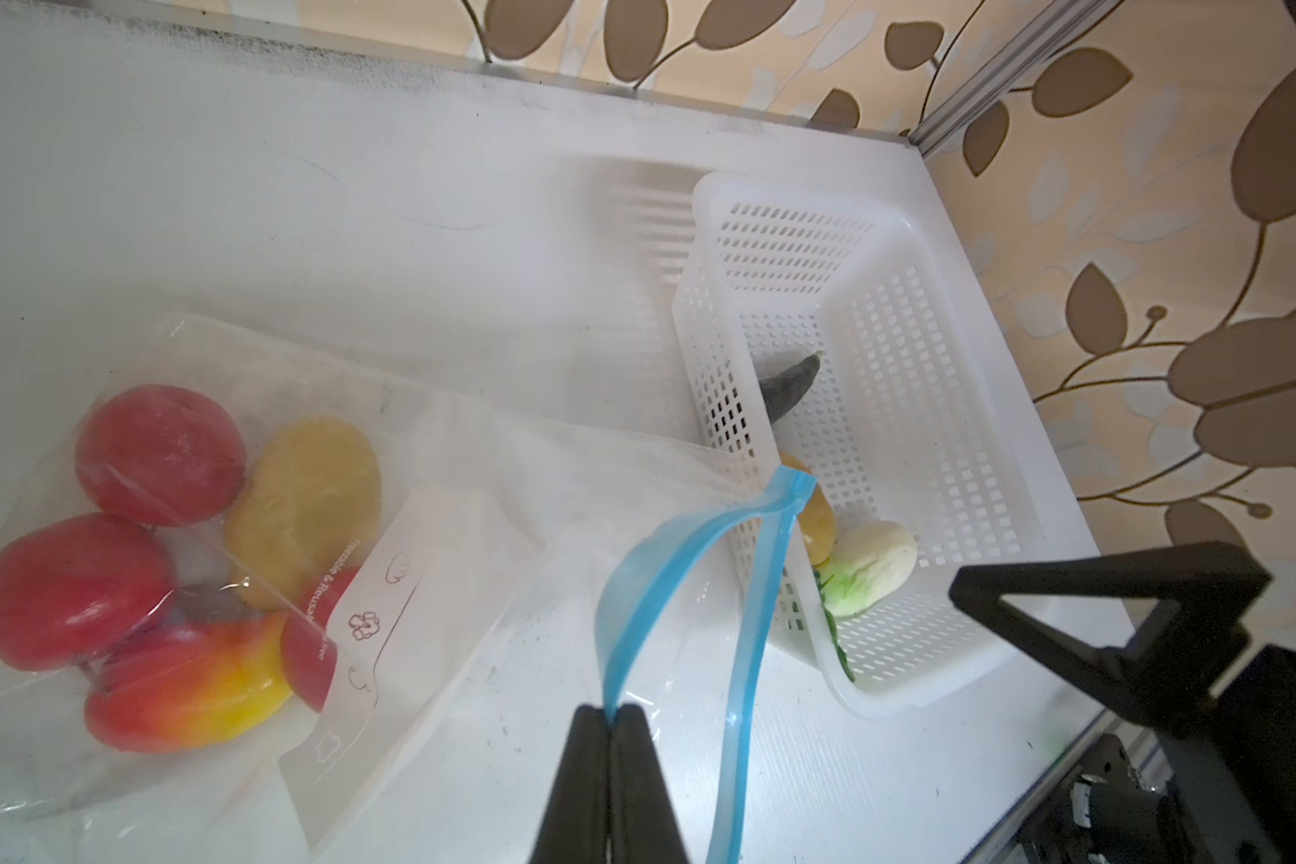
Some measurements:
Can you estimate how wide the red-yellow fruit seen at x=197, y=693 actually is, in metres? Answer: roughly 0.04 metres
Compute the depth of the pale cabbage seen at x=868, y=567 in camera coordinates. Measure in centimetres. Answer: The pale cabbage seen at x=868, y=567 sits about 38 centimetres away.
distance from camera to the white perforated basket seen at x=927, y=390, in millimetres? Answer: I'd estimate 454 millimetres.
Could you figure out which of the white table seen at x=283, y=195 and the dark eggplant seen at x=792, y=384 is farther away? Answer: I think the dark eggplant.
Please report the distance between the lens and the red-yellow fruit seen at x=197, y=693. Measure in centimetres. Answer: The camera is 21 centimetres from the red-yellow fruit seen at x=197, y=693.
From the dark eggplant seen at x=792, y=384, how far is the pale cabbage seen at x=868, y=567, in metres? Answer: Looks like 0.15 metres.
